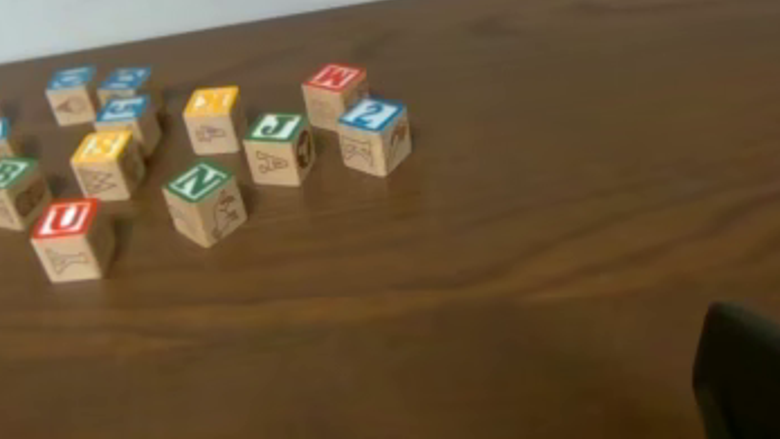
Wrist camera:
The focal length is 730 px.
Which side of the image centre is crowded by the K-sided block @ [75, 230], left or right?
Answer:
left
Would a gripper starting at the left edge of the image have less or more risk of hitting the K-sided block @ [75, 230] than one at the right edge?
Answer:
more
